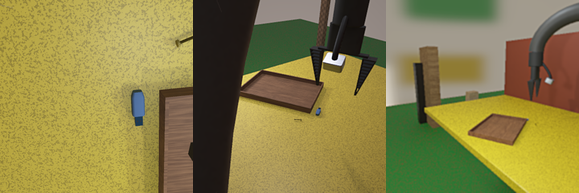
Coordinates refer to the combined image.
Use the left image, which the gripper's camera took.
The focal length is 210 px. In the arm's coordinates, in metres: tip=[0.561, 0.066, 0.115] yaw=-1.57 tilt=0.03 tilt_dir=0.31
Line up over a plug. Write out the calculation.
Plug: at (137, 106)
Spot straight below the gripper: (92, 79)
Error right in the image ~ 0.047 m
Error up in the image ~ -0.025 m
Image right, in the arm's axes = (cos(yaw), sin(yaw)) = (cos(-1.57), sin(-1.57)) = (0.001, -1.000)
Image up, in the arm's axes = (-sin(yaw), cos(yaw)) = (1.000, 0.001)
Move = error right * image right + error up * image up = 0.047 * (0.001, -1.000) + (-0.025) * (1.000, 0.001) = (-0.025, -0.047) m
Target = tip + move = (0.561, 0.066) + (-0.025, -0.047) = (0.536, 0.019) m
Length of the move = sqrt((-0.025)**2 + (-0.047)**2) = 0.053 m
Already lined up (within 0.02 m)? 0.053 >= 0.02, so no
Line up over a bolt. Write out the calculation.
Bolt: at (186, 39)
Spot straight below the gripper: (92, 79)
Error right in the image ~ 0.087 m
Error up in the image ~ 0.041 m
Image right, in the arm's axes = (cos(yaw), sin(yaw)) = (cos(-1.57), sin(-1.57)) = (0.001, -1.000)
Image up, in the arm's axes = (-sin(yaw), cos(yaw)) = (1.000, 0.001)
Move = error right * image right + error up * image up = 0.087 * (0.001, -1.000) + 0.041 * (1.000, 0.001) = (0.041, -0.087) m
Target = tip + move = (0.561, 0.066) + (0.041, -0.087) = (0.602, -0.021) m
Length of the move = sqrt(0.041**2 + (-0.087)**2) = 0.096 m
Already lined up (within 0.02 m)? 0.096 >= 0.02, so no
